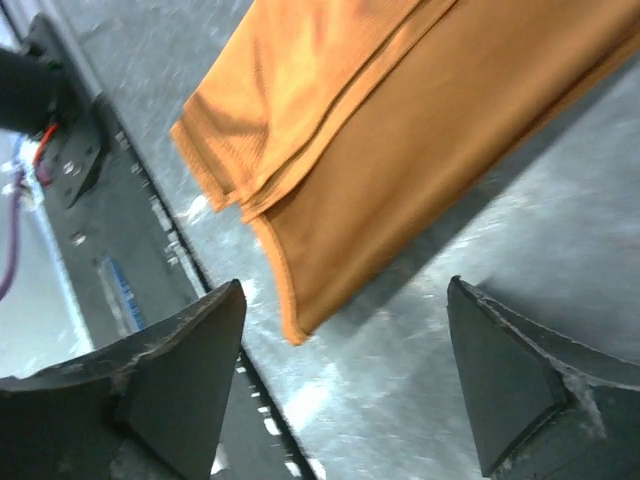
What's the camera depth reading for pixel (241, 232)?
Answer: 9.1 inches
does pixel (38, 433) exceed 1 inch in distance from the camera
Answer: Yes
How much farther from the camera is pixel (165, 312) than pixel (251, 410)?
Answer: 1.9 inches
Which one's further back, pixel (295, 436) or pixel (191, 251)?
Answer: Pixel (191, 251)
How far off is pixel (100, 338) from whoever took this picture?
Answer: 12.0 inches
